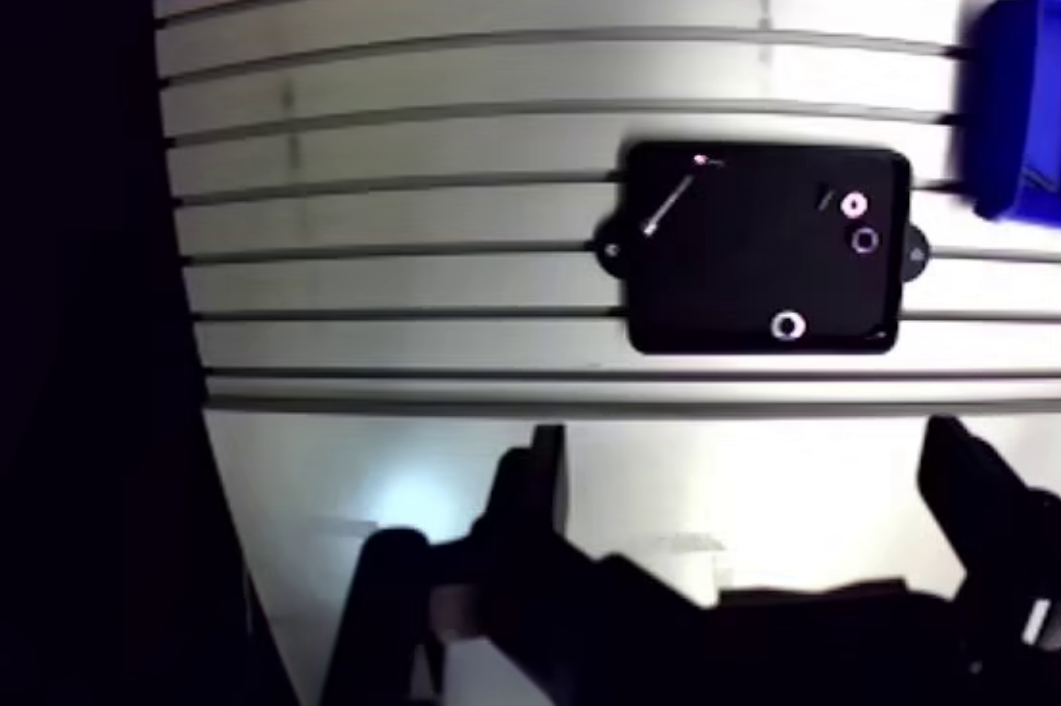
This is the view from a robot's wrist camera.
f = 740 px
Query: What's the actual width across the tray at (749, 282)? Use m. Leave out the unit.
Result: 0.152
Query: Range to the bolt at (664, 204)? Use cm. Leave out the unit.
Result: 49.5
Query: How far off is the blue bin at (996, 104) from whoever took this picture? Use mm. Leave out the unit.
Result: 443
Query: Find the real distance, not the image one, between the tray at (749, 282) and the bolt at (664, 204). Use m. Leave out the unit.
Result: 0.085
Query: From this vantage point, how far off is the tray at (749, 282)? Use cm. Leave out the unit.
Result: 52.2
